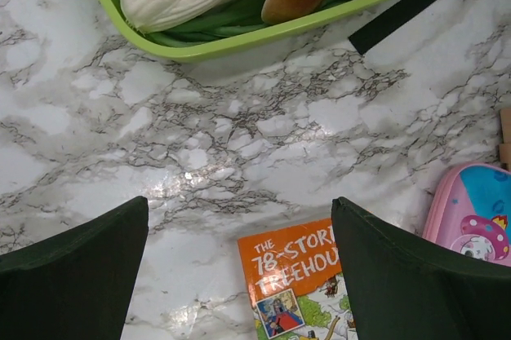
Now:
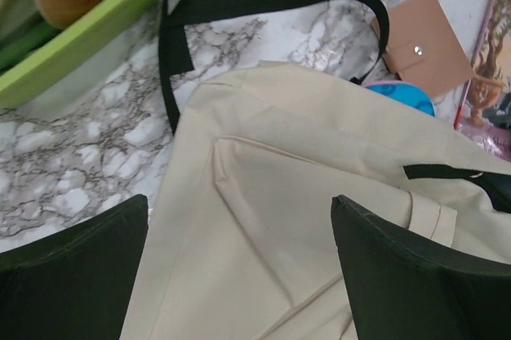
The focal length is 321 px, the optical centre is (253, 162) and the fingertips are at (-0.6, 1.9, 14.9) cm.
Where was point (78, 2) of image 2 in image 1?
[297, 8]
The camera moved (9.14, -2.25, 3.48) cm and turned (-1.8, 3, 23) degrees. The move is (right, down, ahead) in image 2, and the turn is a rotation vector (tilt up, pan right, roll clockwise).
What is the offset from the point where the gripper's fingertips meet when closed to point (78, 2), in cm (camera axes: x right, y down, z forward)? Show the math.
In image 1: (297, 8)
Lens distortion: small
Without the rotation = (297, 8) rotated by (1.8, -3, -23) degrees = (214, -6)
Disparity in x = 214 − 78 = 136 px
Pixels from centre = 214 − 253 = -39 px
Depth = (focal length × move right − pixels from centre × move ahead) ÷ disparity = (321 × 9.14 − (-39) × 3.48) ÷ 136 = (2933.94 − (-135.72)) ÷ 136 = 3069.66 ÷ 136 = 22.6 cm
Right of the camera ≈ -12.5 cm
Down from the camera ≈ -11.5 cm
Offset = (right, down, depth) − fingertips = (-12.5, -11.5, 22.6) − (-0.6, 1.9, 14.9) = (-11.9, -13.4, 7.7) cm
Is that point where the fingertips would close? no
